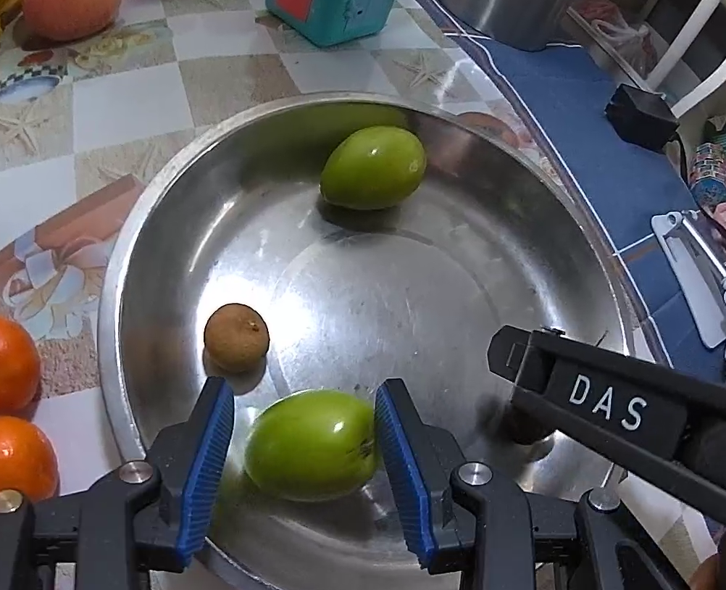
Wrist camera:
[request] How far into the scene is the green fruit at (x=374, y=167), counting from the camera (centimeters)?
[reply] The depth is 19.3 cm.
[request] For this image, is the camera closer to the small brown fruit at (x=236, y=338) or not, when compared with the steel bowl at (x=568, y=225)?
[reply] Yes.
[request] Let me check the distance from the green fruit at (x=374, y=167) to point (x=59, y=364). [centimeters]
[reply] Best guess: 15.9 cm.
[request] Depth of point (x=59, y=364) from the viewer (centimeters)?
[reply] 14.7 cm from the camera.
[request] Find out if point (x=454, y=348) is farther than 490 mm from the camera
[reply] No.
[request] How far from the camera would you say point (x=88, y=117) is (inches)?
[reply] Somewhere near 7.6 in.
